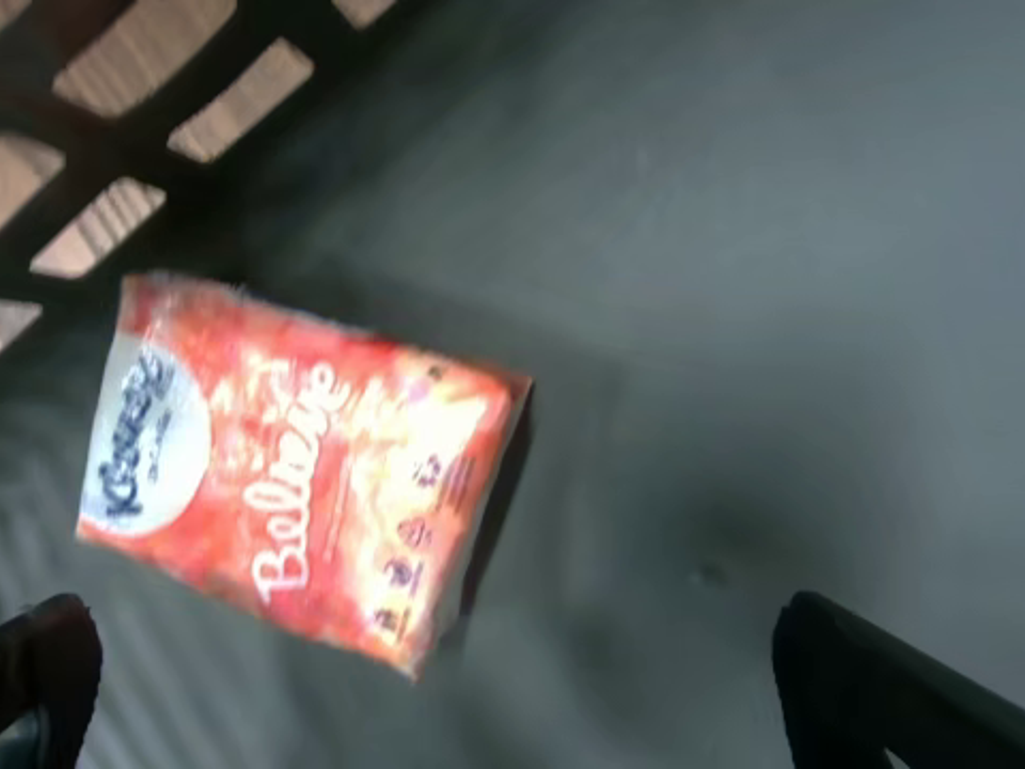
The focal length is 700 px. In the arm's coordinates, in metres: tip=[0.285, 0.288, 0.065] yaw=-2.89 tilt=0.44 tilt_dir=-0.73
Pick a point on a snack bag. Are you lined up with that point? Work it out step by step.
Snack bag: pixel (297, 438)
Where the gripper would land: (501, 528)
Gap right in the picture ≈ -0.031 m
Gap up in the picture ≈ 0.021 m
Picture right, in the arm's axes = (cos(yaw), sin(yaw)) = (cos(-2.89), sin(-2.89)) = (-0.969, -0.249)
Picture up, in the arm's axes = (-sin(yaw), cos(yaw)) = (0.249, -0.969)
Move = gap right · picture right + gap up · picture up = -0.031 · (-0.969, -0.249) + 0.021 · (0.249, -0.969) = (0.035, -0.013) m
New position = tip + move = (0.285, 0.288) + (0.035, -0.013) = (0.320, 0.275) m
Length of the move = √(0.035² + (-0.013)²) = 0.037 m
Lined up (within 0.02 m)? 0.037 ≥ 0.02, so no
